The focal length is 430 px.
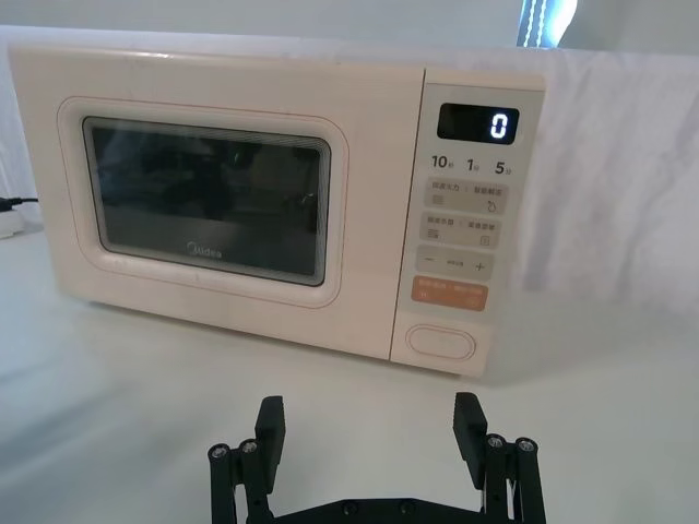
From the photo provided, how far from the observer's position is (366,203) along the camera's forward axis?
13.17 inches

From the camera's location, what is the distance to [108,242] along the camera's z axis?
1.348ft

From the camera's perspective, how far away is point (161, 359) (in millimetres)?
380

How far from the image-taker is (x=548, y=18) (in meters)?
0.61

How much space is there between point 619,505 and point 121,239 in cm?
45.1

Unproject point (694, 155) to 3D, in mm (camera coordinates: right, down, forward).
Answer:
(441, -139, 543)

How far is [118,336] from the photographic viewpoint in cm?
40.6

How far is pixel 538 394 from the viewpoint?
0.38 m

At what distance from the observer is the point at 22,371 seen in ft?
1.15

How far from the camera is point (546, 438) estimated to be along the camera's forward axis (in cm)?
33.0

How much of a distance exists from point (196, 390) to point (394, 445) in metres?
0.16

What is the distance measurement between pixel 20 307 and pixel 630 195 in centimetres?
74.8

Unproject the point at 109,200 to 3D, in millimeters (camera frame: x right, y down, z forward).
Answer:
(-219, -59, 393)

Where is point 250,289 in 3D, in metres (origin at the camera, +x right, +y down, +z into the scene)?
(-0.088, 0.023, 0.387)

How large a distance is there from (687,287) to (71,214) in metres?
0.77

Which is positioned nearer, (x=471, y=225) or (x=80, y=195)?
(x=471, y=225)

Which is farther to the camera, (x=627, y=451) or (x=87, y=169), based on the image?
(x=87, y=169)

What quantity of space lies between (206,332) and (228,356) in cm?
4.7

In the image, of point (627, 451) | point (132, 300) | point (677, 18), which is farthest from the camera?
point (677, 18)

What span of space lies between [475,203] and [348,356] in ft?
0.61

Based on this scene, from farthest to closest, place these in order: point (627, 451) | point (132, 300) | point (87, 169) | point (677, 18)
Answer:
point (677, 18)
point (132, 300)
point (87, 169)
point (627, 451)

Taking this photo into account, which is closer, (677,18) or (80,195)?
(80,195)

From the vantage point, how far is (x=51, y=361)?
0.37 meters
